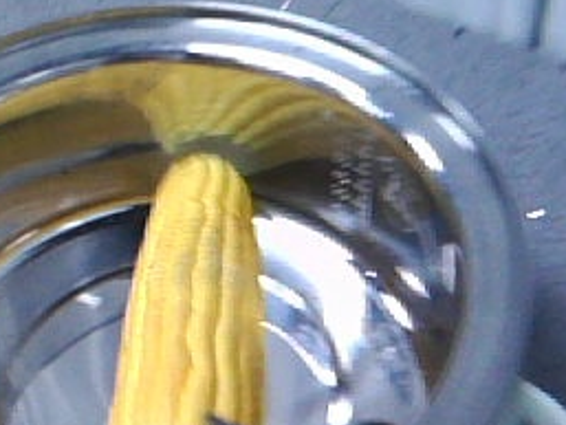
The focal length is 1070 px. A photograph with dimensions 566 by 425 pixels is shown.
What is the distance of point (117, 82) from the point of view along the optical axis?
0.422 meters

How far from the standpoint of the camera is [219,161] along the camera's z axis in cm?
42.9

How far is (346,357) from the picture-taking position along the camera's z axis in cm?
41.8

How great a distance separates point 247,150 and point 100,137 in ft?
0.196

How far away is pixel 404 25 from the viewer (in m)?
0.634

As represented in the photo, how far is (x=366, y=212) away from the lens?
0.409 metres

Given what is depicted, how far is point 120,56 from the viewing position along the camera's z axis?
418 mm

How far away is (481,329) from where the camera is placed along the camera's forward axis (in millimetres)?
319

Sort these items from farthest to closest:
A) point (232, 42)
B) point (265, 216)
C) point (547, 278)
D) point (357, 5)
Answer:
point (357, 5)
point (547, 278)
point (265, 216)
point (232, 42)

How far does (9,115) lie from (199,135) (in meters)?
0.074

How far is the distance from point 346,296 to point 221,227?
0.204ft

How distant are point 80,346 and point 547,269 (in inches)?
8.69

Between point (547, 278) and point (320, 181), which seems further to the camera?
point (547, 278)

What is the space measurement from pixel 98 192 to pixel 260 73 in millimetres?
91

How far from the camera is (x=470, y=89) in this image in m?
0.597

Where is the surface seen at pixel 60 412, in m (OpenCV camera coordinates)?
(-0.087, 0.079, 0.425)

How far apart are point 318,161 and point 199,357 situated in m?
0.108

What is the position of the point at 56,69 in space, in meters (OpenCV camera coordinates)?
(-0.087, -0.055, 0.413)

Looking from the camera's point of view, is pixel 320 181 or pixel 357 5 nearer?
pixel 320 181

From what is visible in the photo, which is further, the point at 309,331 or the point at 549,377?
the point at 549,377

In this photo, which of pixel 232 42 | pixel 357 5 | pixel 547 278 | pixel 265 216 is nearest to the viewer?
pixel 232 42

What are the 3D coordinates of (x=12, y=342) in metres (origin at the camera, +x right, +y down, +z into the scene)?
(-0.109, 0.052, 0.436)

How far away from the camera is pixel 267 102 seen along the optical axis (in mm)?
415
